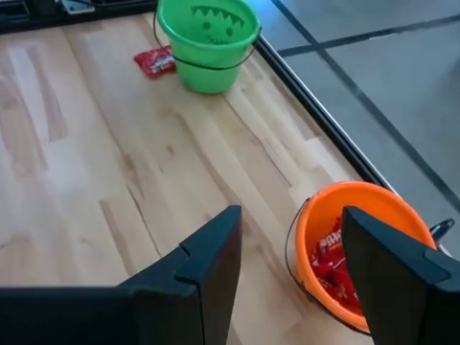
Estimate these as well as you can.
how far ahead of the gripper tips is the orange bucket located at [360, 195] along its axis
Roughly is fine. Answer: approximately 0.27 m
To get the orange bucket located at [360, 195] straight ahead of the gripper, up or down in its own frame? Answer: down
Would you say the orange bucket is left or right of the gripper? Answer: right
